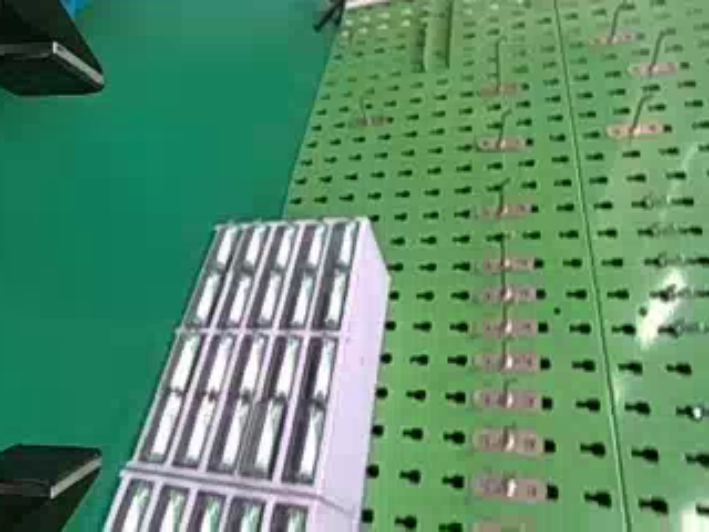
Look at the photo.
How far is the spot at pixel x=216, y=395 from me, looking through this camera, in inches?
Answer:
20.2 in.
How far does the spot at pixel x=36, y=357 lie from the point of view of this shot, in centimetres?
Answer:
40.4 cm.
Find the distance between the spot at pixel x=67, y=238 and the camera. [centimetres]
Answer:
43.8 cm.
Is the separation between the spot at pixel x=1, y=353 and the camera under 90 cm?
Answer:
Yes.
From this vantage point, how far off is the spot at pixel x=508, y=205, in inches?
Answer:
29.5 in.
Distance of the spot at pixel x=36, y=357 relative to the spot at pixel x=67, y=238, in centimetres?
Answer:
11.2 cm.
